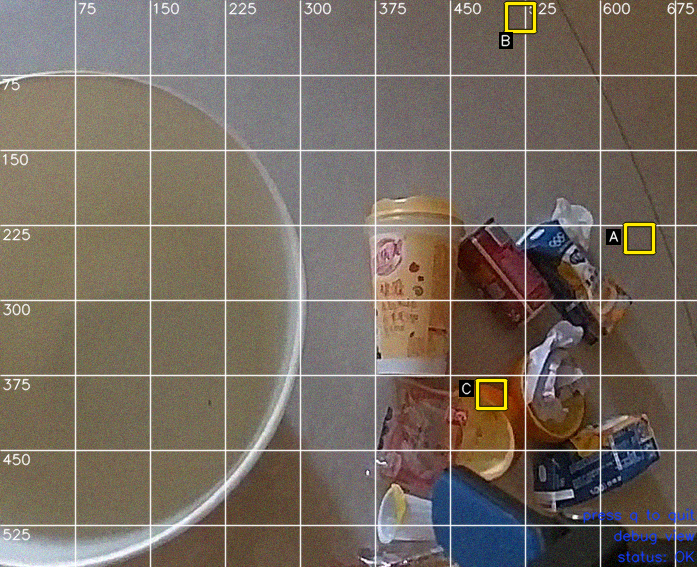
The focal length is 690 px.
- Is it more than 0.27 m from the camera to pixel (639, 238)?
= yep
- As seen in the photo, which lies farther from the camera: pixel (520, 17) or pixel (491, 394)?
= pixel (520, 17)
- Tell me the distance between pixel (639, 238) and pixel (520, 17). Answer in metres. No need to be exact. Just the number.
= 0.26
